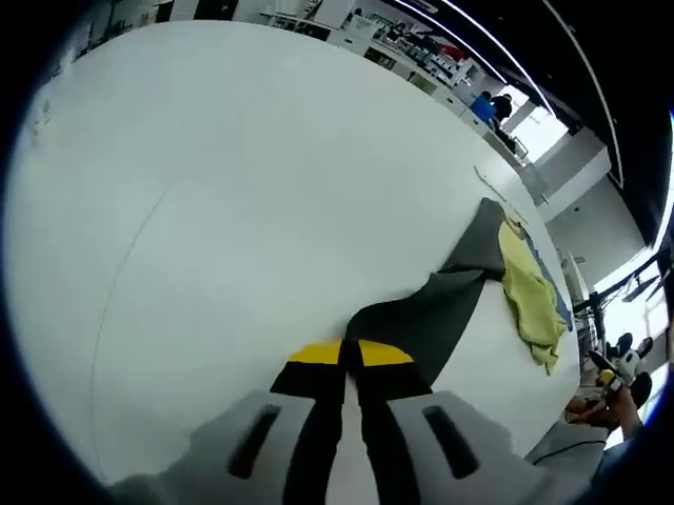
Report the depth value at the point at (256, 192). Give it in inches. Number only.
7
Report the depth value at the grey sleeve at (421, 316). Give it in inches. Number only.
6
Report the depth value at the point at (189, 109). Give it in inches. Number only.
7
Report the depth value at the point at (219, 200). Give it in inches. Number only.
6
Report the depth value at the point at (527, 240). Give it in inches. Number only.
16
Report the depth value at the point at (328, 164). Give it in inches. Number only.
9
